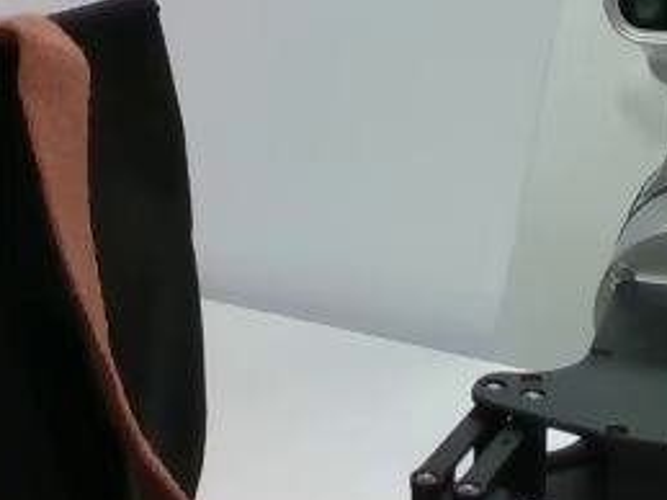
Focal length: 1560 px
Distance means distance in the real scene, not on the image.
Between the spot at <578, 34> and the spot at <428, 140>, the distance is 92 cm.
The photo places the spot at <261, 73> at a depth of 88 cm.
Measured point to point, the spot at <261, 73> and the spot at <629, 292> are 50 cm apart.
